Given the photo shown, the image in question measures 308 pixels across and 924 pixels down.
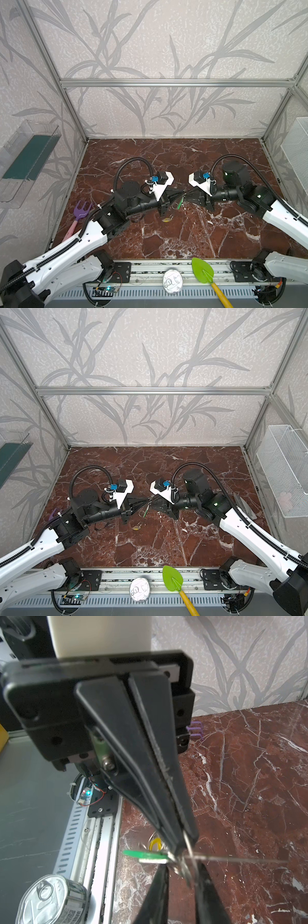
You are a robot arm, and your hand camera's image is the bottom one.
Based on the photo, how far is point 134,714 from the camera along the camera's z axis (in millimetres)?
83

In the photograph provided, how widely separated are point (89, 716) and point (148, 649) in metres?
0.057

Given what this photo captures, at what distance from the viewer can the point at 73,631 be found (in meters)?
0.092

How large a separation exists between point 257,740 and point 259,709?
0.178 metres

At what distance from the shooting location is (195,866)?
7.1 cm

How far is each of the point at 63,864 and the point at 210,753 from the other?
0.447 metres

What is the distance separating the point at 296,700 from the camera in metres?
0.659

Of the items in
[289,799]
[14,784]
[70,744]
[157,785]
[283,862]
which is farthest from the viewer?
[14,784]

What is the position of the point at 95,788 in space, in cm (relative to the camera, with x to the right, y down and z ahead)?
(-15.4, 4.9, 50.1)

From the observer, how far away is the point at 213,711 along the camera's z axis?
2.340ft

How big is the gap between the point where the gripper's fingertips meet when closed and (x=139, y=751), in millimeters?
64

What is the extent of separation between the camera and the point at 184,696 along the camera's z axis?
12.1cm

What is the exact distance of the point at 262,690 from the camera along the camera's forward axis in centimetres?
64.3

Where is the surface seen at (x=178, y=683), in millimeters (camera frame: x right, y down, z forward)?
(18, -57, 122)

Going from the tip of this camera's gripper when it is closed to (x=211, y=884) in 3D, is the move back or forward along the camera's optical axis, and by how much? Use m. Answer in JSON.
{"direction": "back", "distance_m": 0.021}

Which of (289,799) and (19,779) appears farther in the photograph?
(19,779)

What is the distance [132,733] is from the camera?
7.9 cm

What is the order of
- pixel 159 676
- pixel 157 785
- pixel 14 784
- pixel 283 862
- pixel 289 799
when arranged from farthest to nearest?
pixel 14 784
pixel 289 799
pixel 283 862
pixel 159 676
pixel 157 785

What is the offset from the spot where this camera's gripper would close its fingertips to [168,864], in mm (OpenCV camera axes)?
(-6, -8, -9)

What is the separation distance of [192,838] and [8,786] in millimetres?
683

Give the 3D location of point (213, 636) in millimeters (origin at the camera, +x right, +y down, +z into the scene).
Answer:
(193, -402, 537)

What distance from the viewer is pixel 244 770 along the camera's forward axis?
0.453m

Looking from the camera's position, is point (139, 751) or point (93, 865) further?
point (93, 865)

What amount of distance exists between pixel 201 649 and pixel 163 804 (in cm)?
64.7

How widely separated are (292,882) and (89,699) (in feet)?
1.327

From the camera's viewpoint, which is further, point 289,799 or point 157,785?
point 289,799

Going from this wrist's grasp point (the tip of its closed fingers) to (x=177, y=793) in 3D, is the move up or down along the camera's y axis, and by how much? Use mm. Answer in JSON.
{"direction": "up", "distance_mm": 42}
